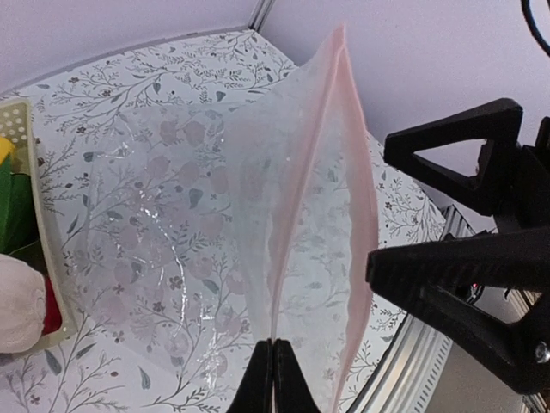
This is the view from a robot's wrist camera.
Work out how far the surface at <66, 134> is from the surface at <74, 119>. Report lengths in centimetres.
Approx. 3.3 cm.
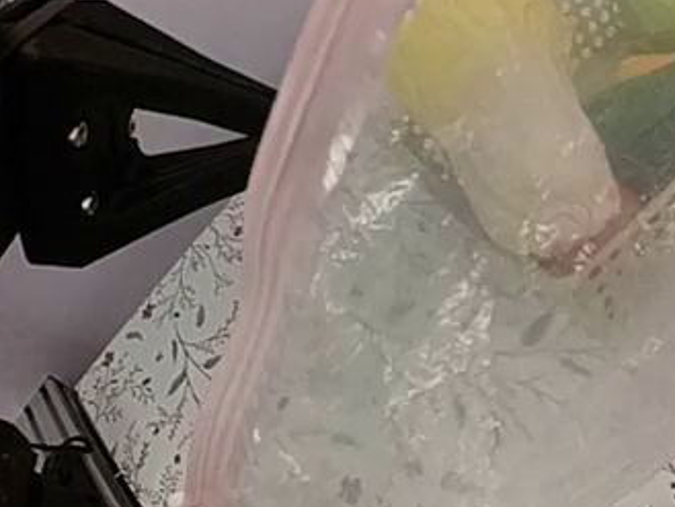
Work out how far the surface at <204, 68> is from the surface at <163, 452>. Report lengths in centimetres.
Approx. 43.7 cm.
